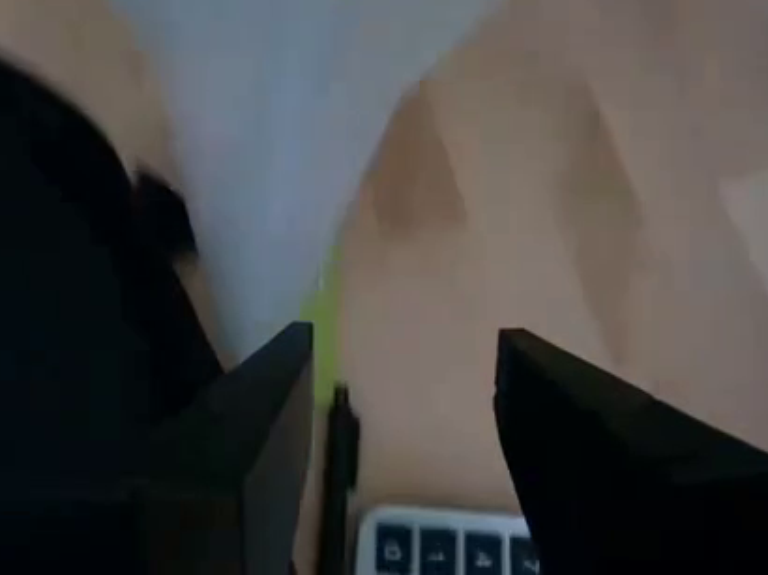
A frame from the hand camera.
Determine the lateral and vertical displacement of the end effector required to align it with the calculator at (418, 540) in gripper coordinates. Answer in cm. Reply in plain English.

Aligning the claw with the calculator at (418, 540) in the gripper's own frame takes 2.3cm to the right and 13.9cm down.

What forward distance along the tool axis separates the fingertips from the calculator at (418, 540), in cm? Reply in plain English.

For the fingertips to be even with the calculator at (418, 540), the arm must advance 9.0cm.

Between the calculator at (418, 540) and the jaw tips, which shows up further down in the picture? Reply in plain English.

The calculator at (418, 540) is further down in the picture.

